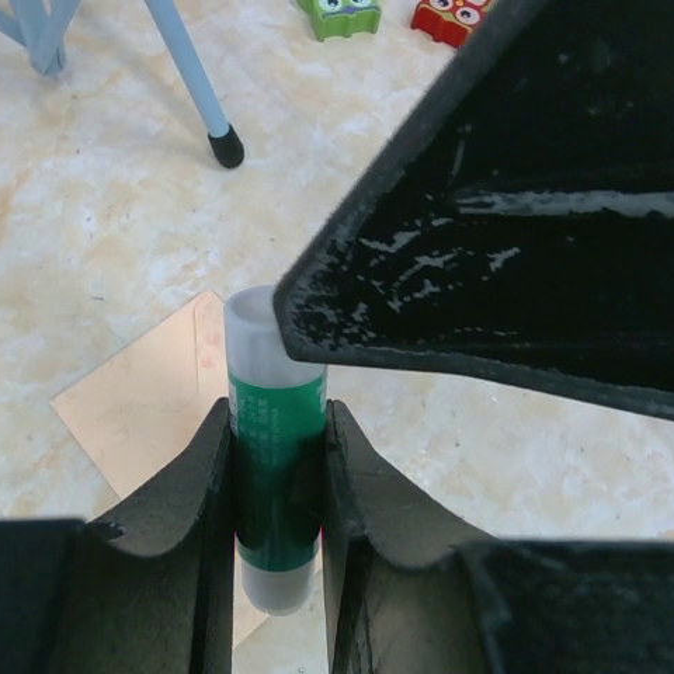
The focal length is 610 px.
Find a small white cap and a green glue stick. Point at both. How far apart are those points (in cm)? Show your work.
Small white cap: at (275, 589), depth ≈ 13.2 cm
Green glue stick: at (275, 385), depth ≈ 10.8 cm
Difference in the image plane ≈ 4.7 cm
Depth difference = 13.2 − 10.8 = 2.4 cm
Total distance = √(difference in the image plane² + depth difference²) = √(4.7² + 2.4²) = 5.3 cm
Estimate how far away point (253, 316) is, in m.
0.107
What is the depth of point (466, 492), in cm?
33.0
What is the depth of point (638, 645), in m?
0.031
